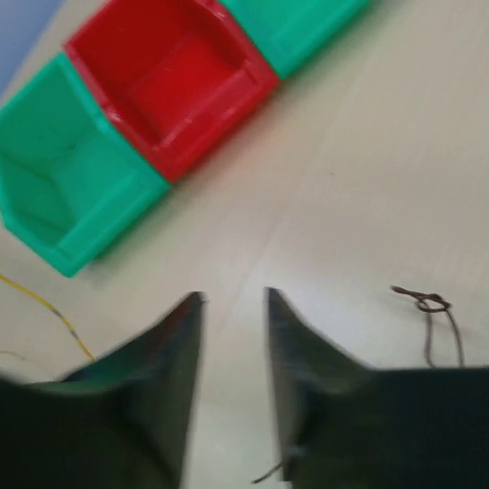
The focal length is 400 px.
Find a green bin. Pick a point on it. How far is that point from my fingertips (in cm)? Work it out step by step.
Where the fingertips would meet: at (234, 299), depth: about 14.9 cm
Green bin: at (73, 183), depth: about 42.2 cm
Forward = object depth - fingertip depth = 42.2 - 14.9 = 27.3 cm
Right of the fingertips: about -17.9 cm
Down from the fingertips: about -8.6 cm
Total distance = sqrt(forward^2 + right^2 + down^2) = sqrt(27.3^2 + (-17.9)^2 + (-8.6)^2) = 33.8 cm
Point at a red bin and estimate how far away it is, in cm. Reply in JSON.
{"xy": [172, 70], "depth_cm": 41.2}
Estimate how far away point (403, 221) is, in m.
0.260
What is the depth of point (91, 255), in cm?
33.4
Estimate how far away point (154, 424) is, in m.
0.068
